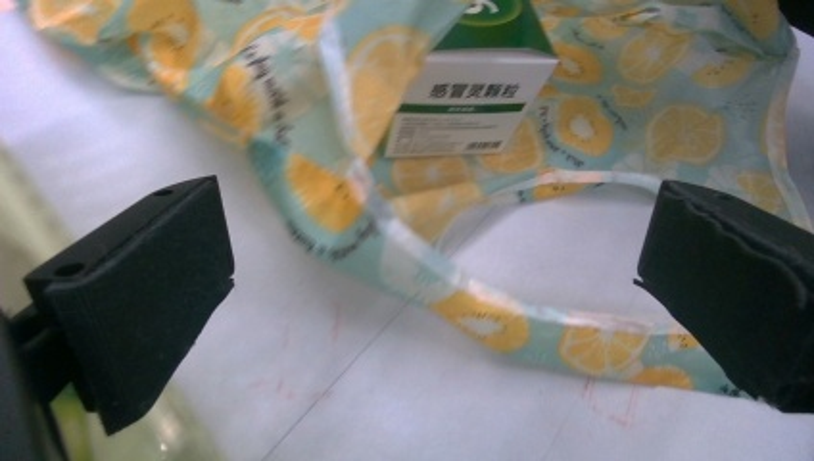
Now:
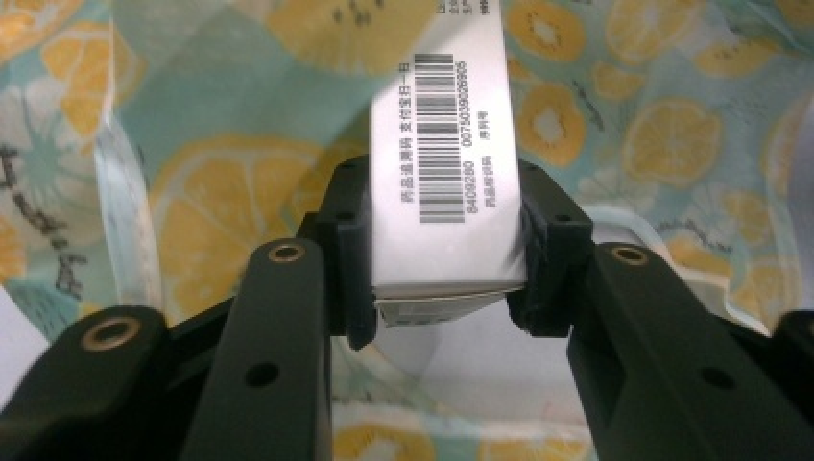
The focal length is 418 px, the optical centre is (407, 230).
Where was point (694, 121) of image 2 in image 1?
[699, 118]
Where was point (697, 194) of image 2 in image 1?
[711, 171]
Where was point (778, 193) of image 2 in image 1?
[781, 171]
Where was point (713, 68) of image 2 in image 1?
[707, 78]
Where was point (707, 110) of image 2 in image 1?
[708, 109]
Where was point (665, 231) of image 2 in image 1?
hidden
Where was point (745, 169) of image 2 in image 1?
[749, 154]
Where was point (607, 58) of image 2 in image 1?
[623, 80]
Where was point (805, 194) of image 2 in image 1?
[812, 185]
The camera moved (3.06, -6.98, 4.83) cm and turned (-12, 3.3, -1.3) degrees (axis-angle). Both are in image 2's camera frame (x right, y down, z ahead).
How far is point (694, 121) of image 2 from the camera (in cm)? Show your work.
Match in image 1: (699, 118)
Lens distortion: small
With the camera's turn undone = (699, 118) rotated by (12, -3.3, 1.3) degrees = (689, 31)
Disparity in y = 31 - 121 = -90 px
Pixels from centre = 31 - 230 = -199 px
Depth = (focal length * move down - pixels from centre * move ahead) / disparity = (418 * (-6.98) - (-199) * 4.83) / (-90) = (-2917.64 - (-961.17)) / (-90) = -1956.47 / (-90) = 21.7 cm
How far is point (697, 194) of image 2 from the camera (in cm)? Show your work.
Match in image 1: (711, 171)
Lens distortion: small
With the camera's turn undone = (711, 171) rotated by (12, -3.3, 1.3) degrees = (692, 89)
Disparity in y = 89 - 194 = -105 px
Pixels from centre = 89 - 230 = -141 px
Depth = (focal length * move down - pixels from centre * move ahead) / disparity = (418 * (-6.98) - (-141) * 4.83) / (-105) = (-2917.64 - (-681.03)) / (-105) = -2236.61 / (-105) = 21.3 cm
